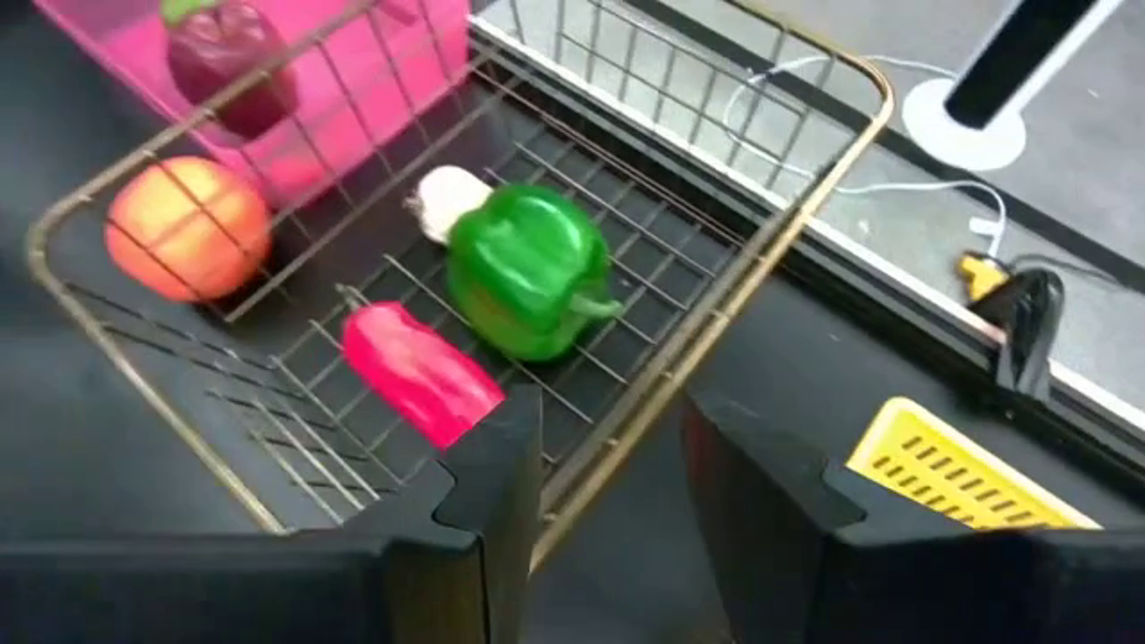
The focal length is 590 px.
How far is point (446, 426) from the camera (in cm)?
27.8
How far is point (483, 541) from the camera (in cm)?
6.0
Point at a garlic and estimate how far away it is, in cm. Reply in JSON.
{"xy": [448, 194], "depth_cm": 32.2}
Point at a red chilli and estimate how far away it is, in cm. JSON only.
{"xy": [421, 372], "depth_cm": 28.4}
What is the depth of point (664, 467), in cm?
29.6
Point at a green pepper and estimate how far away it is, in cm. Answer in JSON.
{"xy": [523, 269], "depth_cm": 26.5}
